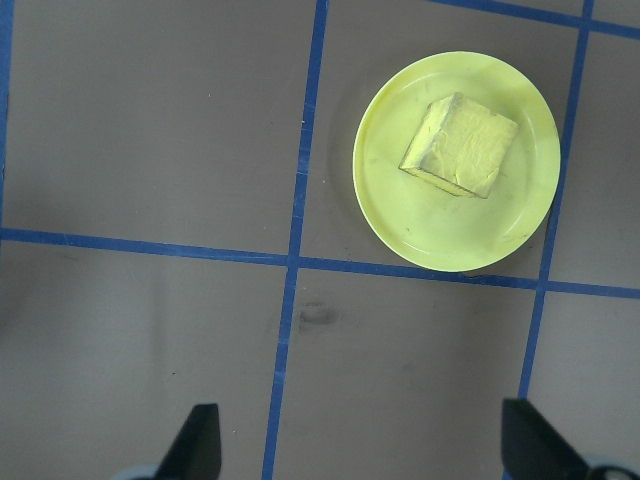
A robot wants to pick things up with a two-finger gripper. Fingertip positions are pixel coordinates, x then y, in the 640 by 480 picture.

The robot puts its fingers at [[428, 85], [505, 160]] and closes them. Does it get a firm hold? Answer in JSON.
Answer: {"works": true}

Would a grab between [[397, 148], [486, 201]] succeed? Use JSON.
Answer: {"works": true}

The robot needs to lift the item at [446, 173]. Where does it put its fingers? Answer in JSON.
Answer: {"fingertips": [[428, 198], [481, 100]]}

